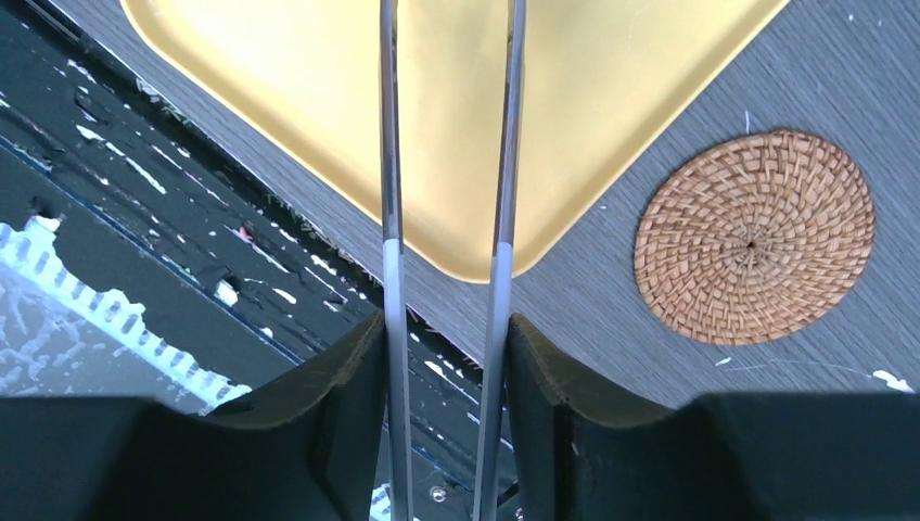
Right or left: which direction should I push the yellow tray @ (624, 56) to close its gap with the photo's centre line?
Left
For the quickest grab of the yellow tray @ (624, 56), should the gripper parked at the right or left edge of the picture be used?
Right
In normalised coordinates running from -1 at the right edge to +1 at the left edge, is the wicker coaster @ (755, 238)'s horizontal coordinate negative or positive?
Negative
